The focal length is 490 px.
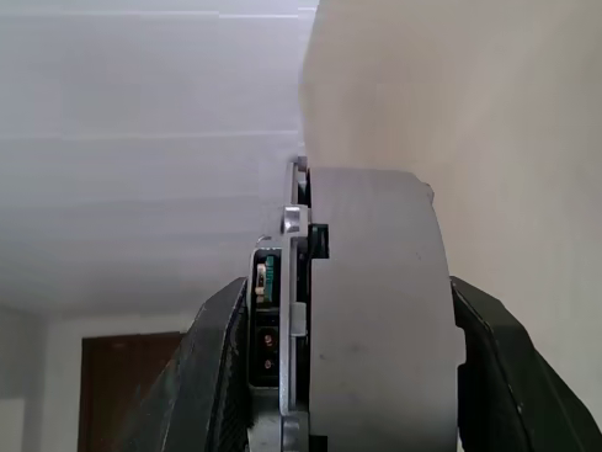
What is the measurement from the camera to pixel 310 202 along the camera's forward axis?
0.090 meters

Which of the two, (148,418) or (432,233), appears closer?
(148,418)

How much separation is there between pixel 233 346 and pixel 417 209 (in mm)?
41

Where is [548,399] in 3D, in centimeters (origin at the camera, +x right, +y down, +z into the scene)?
(3.3, 2.3, 6.6)

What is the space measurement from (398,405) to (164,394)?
0.034 meters

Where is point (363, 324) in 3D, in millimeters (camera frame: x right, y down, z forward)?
(10, 15, 75)

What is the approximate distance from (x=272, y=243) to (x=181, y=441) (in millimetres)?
42

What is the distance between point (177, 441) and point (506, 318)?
0.171ft

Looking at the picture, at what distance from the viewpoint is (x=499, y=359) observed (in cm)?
7.1

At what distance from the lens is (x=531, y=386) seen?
0.068 metres

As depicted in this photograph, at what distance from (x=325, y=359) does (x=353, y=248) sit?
0.019 metres

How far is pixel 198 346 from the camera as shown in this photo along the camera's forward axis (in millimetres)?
73

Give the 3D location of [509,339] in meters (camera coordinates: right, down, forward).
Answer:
(0.031, 0.017, 0.073)

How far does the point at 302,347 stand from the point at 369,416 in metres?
0.014

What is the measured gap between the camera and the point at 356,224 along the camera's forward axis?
0.282 feet

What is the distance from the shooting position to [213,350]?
0.236 feet

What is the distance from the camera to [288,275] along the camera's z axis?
0.082 meters

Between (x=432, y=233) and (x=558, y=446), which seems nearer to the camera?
(x=558, y=446)

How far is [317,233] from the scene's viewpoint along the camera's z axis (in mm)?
87

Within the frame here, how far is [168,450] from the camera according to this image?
0.200 feet
